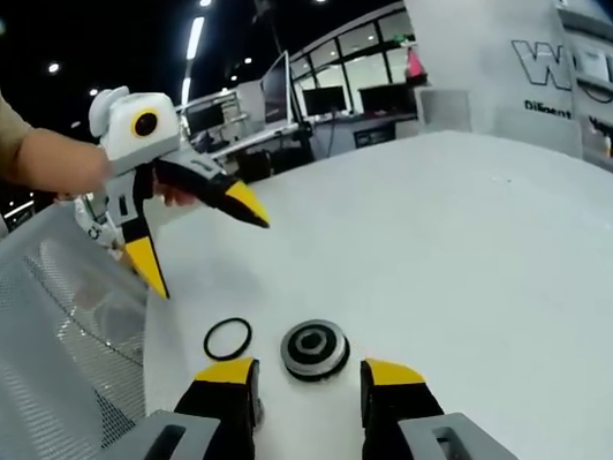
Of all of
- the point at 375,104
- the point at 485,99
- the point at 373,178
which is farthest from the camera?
the point at 375,104

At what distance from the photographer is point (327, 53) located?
3.12 metres

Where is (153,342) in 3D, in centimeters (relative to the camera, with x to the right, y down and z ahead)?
(-14.8, 10.7, 18.3)

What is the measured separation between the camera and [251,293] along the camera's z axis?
22.7cm

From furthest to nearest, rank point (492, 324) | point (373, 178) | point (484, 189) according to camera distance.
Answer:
point (373, 178)
point (484, 189)
point (492, 324)

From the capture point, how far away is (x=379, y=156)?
0.61 metres

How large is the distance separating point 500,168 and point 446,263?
39.1cm

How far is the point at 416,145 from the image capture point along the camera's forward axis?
2.197ft

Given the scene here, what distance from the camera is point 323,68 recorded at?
3336mm

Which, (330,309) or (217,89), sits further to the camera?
(217,89)

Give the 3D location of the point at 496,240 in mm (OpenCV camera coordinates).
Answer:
(209, 9, 210)

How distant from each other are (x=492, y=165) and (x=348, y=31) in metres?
3.53

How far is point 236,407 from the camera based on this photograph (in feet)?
0.21

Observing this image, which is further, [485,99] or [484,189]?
[485,99]

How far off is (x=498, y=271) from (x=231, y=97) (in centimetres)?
455.5

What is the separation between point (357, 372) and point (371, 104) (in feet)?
10.18

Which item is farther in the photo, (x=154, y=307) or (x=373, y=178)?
(x=373, y=178)

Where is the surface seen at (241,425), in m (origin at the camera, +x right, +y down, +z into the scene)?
(-0.022, 0.064, 0.059)

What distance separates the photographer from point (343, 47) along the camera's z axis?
287.2 centimetres

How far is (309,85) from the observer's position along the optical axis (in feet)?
12.08

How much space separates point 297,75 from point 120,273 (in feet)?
14.51

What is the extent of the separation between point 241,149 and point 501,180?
24.78 inches

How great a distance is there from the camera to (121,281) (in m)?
0.26
